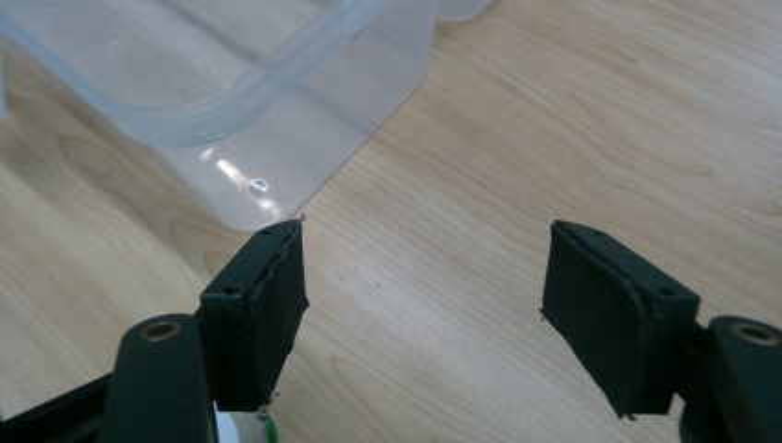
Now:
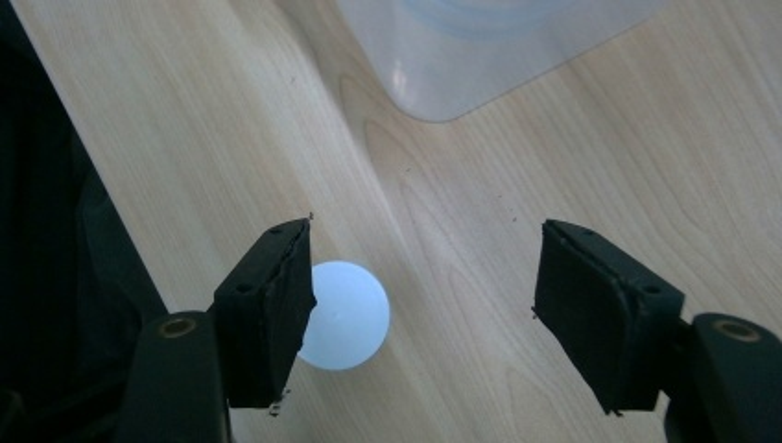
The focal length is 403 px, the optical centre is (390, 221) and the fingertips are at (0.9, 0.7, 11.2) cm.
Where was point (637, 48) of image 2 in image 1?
[425, 106]
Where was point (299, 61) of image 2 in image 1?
[127, 225]
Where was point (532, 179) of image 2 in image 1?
[380, 243]
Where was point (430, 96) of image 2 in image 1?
[259, 208]
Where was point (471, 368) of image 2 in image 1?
out of view
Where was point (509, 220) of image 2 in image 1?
[373, 288]
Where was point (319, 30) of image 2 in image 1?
[141, 192]
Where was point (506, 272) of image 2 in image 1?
[392, 340]
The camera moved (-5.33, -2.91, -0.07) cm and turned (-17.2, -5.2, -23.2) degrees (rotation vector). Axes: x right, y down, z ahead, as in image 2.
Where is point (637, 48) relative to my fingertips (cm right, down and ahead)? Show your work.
In image 1: (425, 106)
Lens distortion: small
Without the rotation = (425, 106) rotated by (17.2, 5.2, 23.2) degrees = (545, -5)
Disparity in x = 545 - 637 = -92 px
Pixels from centre = 545 - 390 = 155 px
Depth = (focal length * move right - pixels from centre * move ahead) / disparity = (403 * (-5.33) - 155 * (-0.07)) / (-92) = (-2147.99 - (-10.85)) / (-92) = -2137.14 / (-92) = 23.2 cm
Right of the camera ≈ 14.4 cm
Down from the camera ≈ -10.1 cm
From the fingertips = (right, down, depth) - fingertips = (14.4, -10.1, 23.2) - (0.9, 0.7, 11.2) = (13.5, -10.8, 12.0) cm
Between the fingers? no
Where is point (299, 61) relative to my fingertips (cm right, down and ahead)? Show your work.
In image 1: (127, 225)
Lens distortion: small
Without the rotation = (127, 225) rotated by (17.2, 5.2, 23.2) degrees = (201, 5)
Disparity in x = 201 - 299 = -98 px
Pixels from centre = 201 - 390 = -189 px
Depth = (focal length * move right - pixels from centre * move ahead) / disparity = (403 * (-5.33) - (-189) * (-0.07)) / (-98) = (-2147.99 - 13.23) / (-98) = -2161.22 / (-98) = 22.1 cm
Right of the camera = (x - centre x) * depth / focal length = (299 - 390) * 22.1 / 403 = -5.0 cm
Down from the camera = (y - centre y) * depth / focal length = (61 - 221) * 22.1 / 403 = -8.8 cm
From the fingertips = (right, down, depth) - fingertips = (-5.0, -8.8, 22.1) - (0.9, 0.7, 11.2) = (-5.9, -9.5, 10.9) cm
Between the fingers? no
